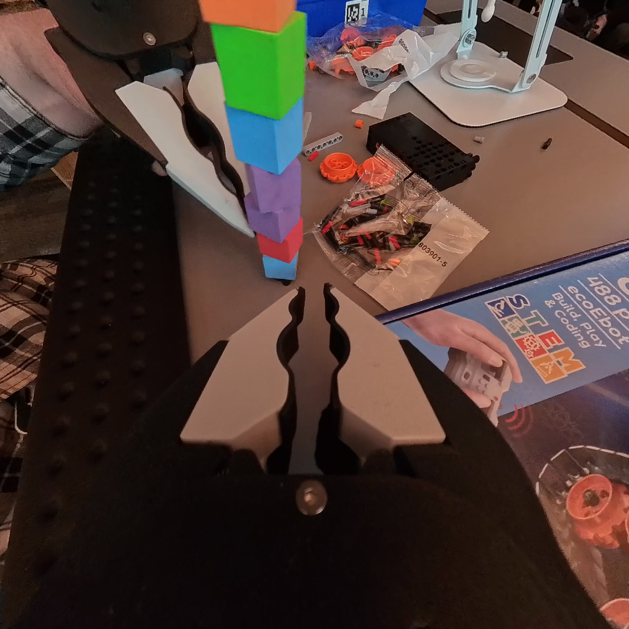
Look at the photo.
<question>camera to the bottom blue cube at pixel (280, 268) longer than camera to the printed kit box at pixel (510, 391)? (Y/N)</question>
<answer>Y</answer>
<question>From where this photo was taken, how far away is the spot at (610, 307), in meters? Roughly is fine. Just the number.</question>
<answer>0.14</answer>
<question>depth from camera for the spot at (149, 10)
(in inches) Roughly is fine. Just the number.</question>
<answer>6</answer>
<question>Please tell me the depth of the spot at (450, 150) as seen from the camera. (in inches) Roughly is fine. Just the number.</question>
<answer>11</answer>
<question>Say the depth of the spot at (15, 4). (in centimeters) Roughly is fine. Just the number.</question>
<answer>48</answer>
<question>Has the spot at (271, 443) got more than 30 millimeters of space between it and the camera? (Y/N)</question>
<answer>Y</answer>
